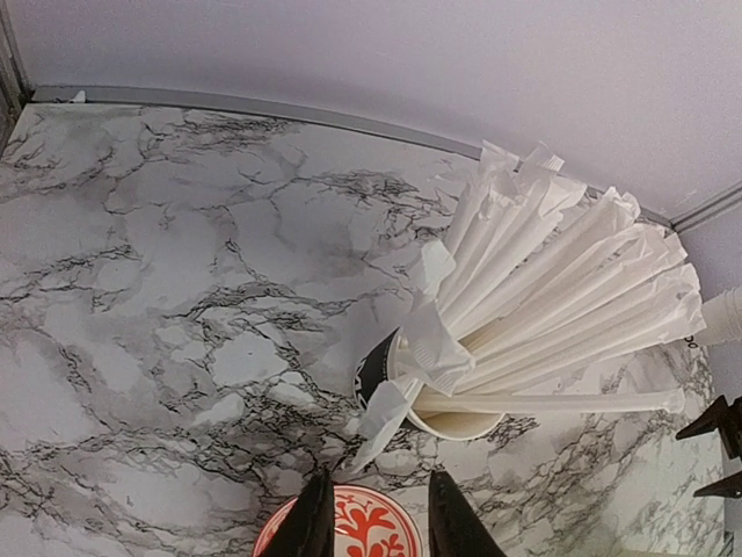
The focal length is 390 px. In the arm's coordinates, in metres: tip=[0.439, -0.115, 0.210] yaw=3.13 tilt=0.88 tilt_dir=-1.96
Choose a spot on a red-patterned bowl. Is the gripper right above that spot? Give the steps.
Red-patterned bowl: at (375, 527)
Going straight down, the gripper lands at: (272, 451)
Error right in the picture ≈ 0.071 m
Error up in the picture ≈ -0.056 m
Picture right, in the arm's axes = (cos(yaw), sin(yaw)) = (cos(3.13), sin(3.13)) = (-1.000, 0.012)
Picture up, in the arm's axes = (-sin(yaw), cos(yaw)) = (-0.012, -1.000)
Move = error right * picture right + error up * picture up = 0.071 * (-1.000, 0.012) + (-0.056) * (-0.012, -1.000) = (-0.070, 0.057) m
Goal = tip + move = (0.439, -0.115) + (-0.070, 0.057) = (0.369, -0.058) m
Length of the move = sqrt((-0.070)^2 + 0.057^2) = 0.090 m
Lined up (within 0.02 m)? 0.090 >= 0.02, so no
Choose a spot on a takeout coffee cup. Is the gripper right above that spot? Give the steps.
Takeout coffee cup: at (455, 426)
Going straight down, the gripper lands at: (272, 451)
Error right in the picture ≈ 0.091 m
Error up in the picture ≈ 0.018 m
Picture right, in the arm's axes = (cos(yaw), sin(yaw)) = (cos(3.13), sin(3.13)) = (-1.000, 0.012)
Picture up, in the arm's axes = (-sin(yaw), cos(yaw)) = (-0.012, -1.000)
Move = error right * picture right + error up * picture up = 0.091 * (-1.000, 0.012) + 0.018 * (-0.012, -1.000) = (-0.091, -0.017) m
Goal = tip + move = (0.439, -0.115) + (-0.091, -0.017) = (0.348, -0.132) m
Length of the move = sqrt((-0.091)^2 + (-0.017)^2) = 0.093 m
Lined up (within 0.02 m)? 0.093 >= 0.02, so no
